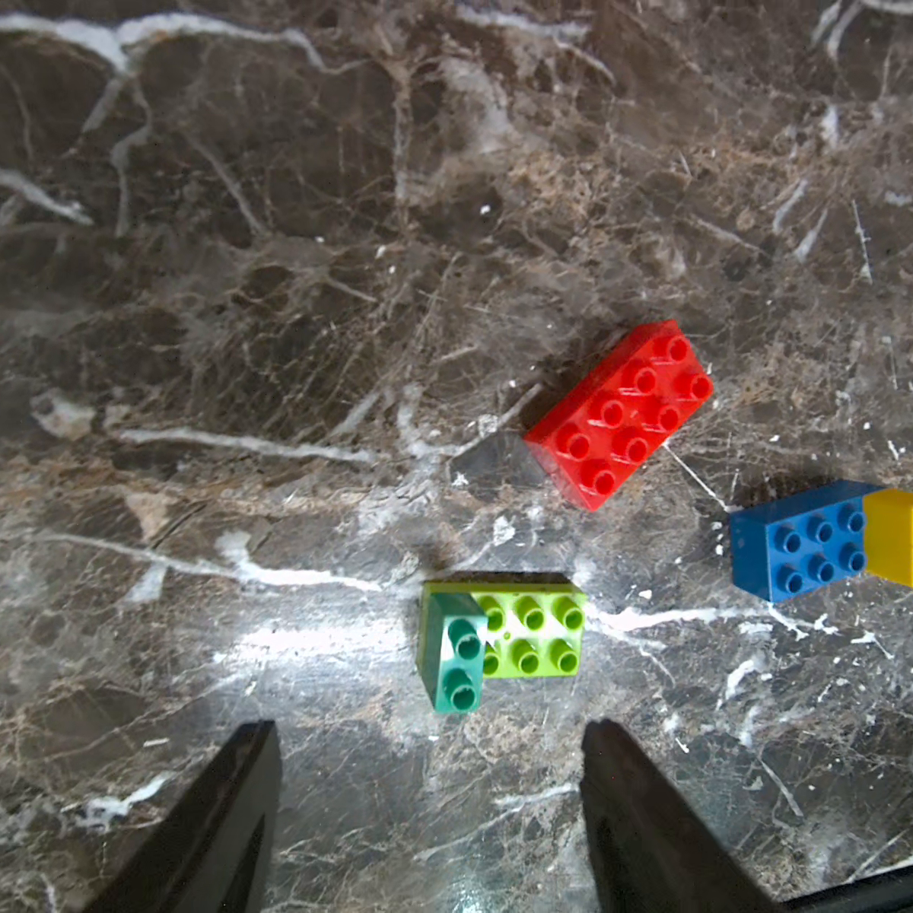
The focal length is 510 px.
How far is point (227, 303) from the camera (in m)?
0.164
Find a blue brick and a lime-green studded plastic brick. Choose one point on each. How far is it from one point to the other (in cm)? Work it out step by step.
Blue brick: at (796, 537), depth ~ 20.3 cm
Lime-green studded plastic brick: at (533, 613), depth ~ 19.3 cm
Gap in the image plane ~ 11.0 cm
Depth gap = 20.3 - 19.3 = 1.0 cm
Straight-line distance = sqrt(gap in the image plane**2 + depth gap**2) = sqrt(11.0**2 + 1.0**2) = 11.0 cm
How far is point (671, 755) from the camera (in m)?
0.230
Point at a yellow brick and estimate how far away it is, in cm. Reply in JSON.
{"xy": [908, 521], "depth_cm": 19.7}
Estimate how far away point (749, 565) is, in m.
0.215
